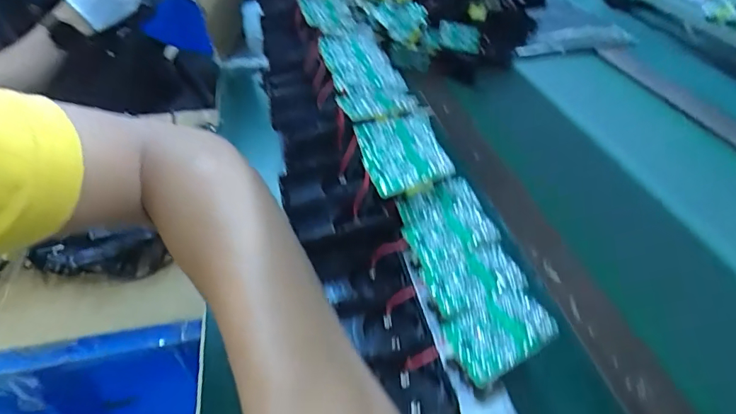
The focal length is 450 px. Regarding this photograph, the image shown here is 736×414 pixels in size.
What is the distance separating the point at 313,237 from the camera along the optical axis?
1.059ft

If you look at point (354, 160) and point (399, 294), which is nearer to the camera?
point (399, 294)

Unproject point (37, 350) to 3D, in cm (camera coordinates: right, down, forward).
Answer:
(-27.4, 11.9, 38.7)

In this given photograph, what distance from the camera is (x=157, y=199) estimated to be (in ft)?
0.842

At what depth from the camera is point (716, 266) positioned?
45.5cm

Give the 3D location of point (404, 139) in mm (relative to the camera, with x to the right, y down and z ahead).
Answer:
(31, -56, 368)

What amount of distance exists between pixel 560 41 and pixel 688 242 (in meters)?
0.463

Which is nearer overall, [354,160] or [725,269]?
[354,160]

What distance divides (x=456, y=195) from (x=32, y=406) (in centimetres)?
42.0

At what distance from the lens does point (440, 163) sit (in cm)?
35.1

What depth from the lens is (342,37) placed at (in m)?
0.528

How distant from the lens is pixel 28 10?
2.494 feet

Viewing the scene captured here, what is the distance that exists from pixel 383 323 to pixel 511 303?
0.087 metres

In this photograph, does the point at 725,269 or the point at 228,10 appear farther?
the point at 228,10

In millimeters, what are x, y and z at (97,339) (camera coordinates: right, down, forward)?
(-228, 111, 391)

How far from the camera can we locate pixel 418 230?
32.8 cm

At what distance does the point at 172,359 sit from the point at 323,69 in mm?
331

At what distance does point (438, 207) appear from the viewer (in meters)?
0.346

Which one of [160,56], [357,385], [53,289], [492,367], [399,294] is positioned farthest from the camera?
[160,56]

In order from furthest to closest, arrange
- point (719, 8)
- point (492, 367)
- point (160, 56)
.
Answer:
1. point (160, 56)
2. point (719, 8)
3. point (492, 367)

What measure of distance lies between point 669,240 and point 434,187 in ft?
1.076

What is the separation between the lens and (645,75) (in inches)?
30.56

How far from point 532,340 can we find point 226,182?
7.95 inches
